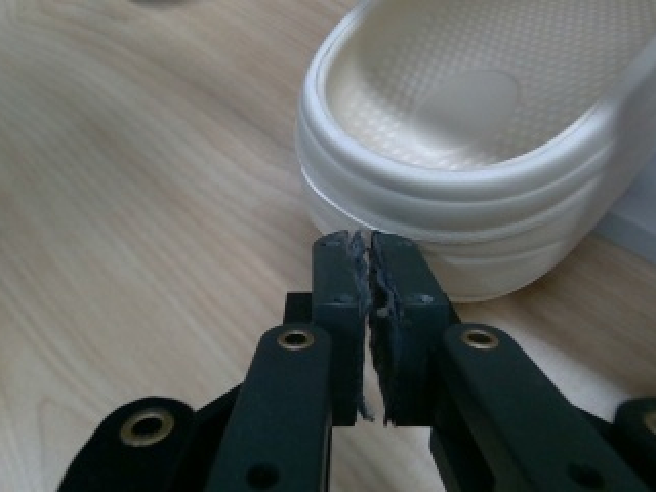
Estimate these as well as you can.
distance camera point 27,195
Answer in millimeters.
196

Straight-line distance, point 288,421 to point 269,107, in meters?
0.17

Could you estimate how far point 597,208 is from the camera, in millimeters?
102

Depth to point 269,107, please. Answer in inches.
8

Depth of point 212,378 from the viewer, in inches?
6

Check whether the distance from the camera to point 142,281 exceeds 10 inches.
no

